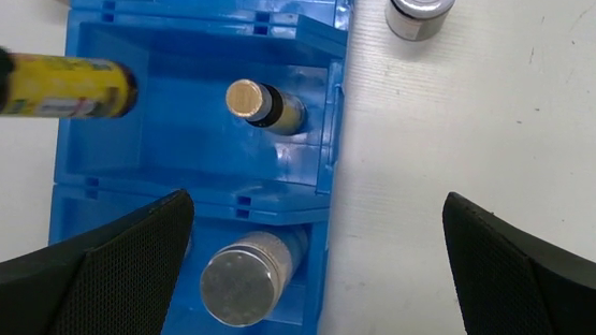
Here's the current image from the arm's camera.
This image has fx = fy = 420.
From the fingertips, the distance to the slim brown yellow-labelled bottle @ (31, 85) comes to 7.8 inches.
